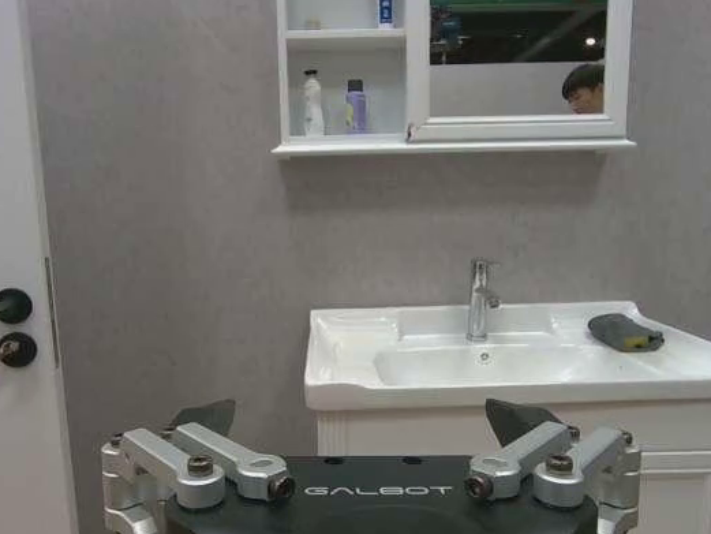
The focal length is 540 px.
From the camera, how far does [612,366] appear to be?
113.4cm

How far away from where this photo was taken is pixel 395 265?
1.336 metres

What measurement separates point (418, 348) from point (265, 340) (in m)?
0.392

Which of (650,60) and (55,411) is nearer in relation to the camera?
(55,411)

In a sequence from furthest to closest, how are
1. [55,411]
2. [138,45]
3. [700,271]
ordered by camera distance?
[700,271]
[138,45]
[55,411]

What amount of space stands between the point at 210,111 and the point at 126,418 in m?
0.816

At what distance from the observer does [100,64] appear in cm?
125.8

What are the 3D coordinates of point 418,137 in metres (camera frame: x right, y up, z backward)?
(0.136, 0.282, -1.186)

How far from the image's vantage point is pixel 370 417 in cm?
88.4

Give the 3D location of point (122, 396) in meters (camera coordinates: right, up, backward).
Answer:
(-0.610, -0.339, -1.363)

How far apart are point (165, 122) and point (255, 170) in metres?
0.243

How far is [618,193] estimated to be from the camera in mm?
1334

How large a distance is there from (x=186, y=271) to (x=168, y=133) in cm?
33.6

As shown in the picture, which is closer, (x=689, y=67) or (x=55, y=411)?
(x=55, y=411)

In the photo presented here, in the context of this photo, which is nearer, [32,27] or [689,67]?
[32,27]

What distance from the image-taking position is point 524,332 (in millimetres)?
1328

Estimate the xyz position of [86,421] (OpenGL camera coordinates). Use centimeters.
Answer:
(-71.1, -40.8, -136.9)

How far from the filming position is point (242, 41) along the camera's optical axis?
4.140 ft

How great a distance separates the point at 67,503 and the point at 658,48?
152.9 centimetres

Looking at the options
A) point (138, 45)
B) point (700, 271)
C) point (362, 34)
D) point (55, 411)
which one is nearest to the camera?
point (55, 411)

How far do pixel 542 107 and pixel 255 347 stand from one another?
2.912 ft

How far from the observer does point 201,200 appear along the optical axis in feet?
4.279

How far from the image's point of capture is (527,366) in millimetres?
1237
